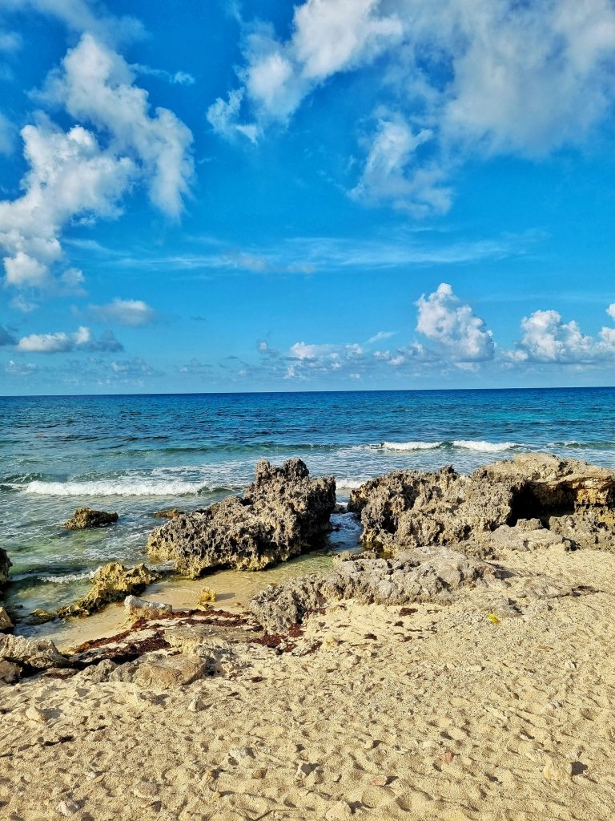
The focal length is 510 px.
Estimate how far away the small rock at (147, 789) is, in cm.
468.0
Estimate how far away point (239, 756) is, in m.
5.105
